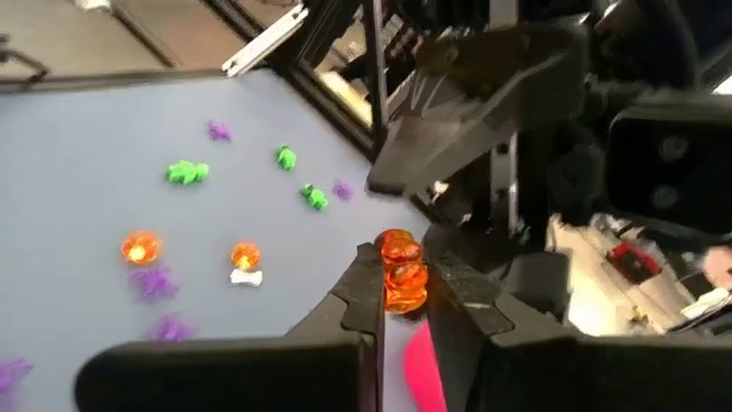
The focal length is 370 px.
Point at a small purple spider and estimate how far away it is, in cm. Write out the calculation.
Pixel: (153, 284)
Edges: (151, 268), (158, 298)
Apparent size = √((158 − 151)² + (298 − 268)²) = 31 px
Physical size ≈ 2.2 cm
Depth = focal length × physical size / apparent size = 370 × 2.2 / 31 = 26.3 cm
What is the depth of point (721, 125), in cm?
11.6
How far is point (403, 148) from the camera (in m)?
0.103
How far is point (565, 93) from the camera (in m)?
0.117
